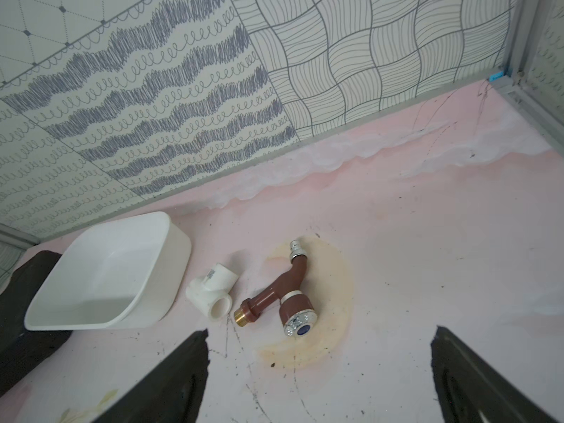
end effector tip to the yellowish stain located at (x=333, y=293) distance: 19.7 centimetres
